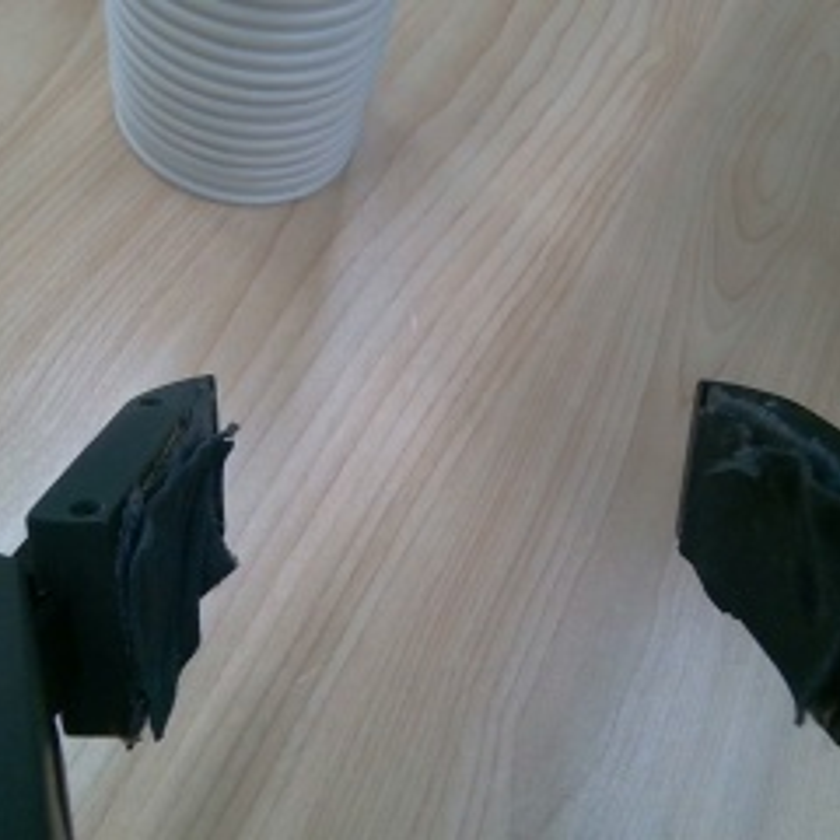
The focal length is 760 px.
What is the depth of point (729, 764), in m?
0.176
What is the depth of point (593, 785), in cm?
16.8
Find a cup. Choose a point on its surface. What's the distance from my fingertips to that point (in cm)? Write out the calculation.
Where the fingertips would meet: at (446, 463), depth ≈ 11.2 cm
Cup: at (239, 75), depth ≈ 17.5 cm
Forward = object depth - fingertip depth = 17.5 - 11.2 = 6.3 cm
Right of the fingertips ≈ -4.2 cm
Down from the fingertips ≈ -8.6 cm
Distance = √(forward² + right² + down²) = √(6.3² + (-4.2)² + (-8.6)²) = 11.5 cm
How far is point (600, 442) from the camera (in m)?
0.207
